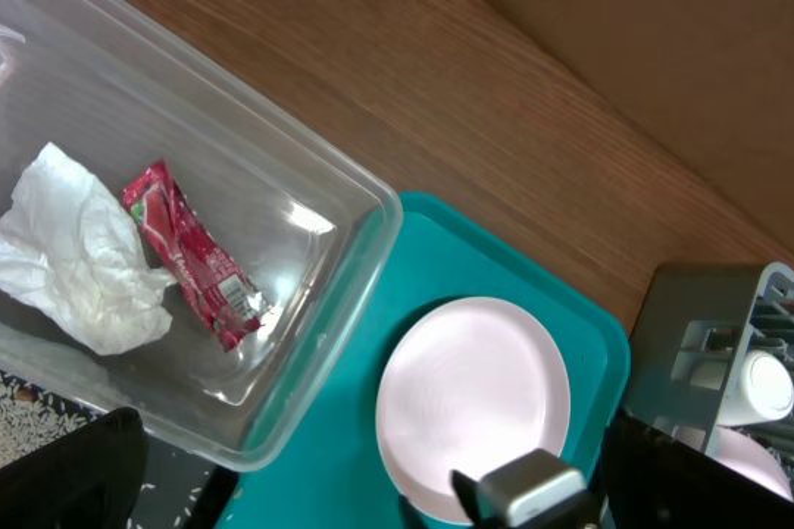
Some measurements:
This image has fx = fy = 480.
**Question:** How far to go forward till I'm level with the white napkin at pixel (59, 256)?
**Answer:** 19 centimetres

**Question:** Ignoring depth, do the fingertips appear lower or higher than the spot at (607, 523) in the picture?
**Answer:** higher

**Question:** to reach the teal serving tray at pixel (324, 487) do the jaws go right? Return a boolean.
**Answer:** false

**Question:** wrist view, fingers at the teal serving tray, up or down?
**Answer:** down

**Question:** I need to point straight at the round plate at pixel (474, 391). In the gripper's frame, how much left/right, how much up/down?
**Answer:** 8 centimetres right / 21 centimetres down

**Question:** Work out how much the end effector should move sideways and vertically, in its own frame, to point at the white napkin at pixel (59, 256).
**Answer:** 19 centimetres left / 5 centimetres down

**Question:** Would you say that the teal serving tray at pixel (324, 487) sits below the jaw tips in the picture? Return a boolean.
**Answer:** true

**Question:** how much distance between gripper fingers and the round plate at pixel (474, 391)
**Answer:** 34 centimetres

